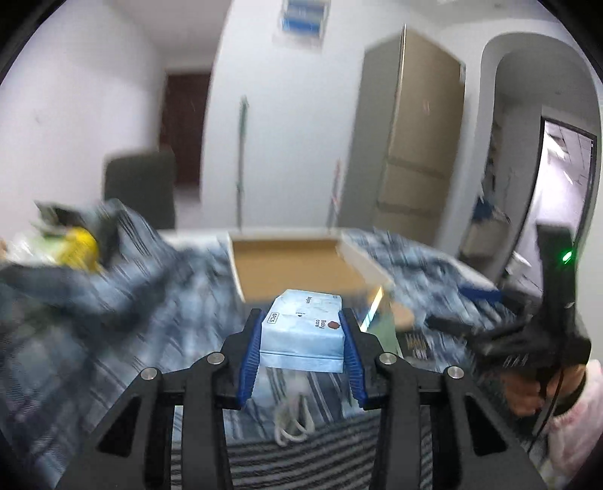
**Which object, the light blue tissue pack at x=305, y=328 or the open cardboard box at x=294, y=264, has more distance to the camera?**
open cardboard box

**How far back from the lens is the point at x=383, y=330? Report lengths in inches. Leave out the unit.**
9.1

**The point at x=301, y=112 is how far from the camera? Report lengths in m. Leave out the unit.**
1.279

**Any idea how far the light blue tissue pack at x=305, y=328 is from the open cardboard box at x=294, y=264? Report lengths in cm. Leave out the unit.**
32.9

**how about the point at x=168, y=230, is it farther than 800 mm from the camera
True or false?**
True

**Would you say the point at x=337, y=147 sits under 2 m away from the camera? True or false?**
True

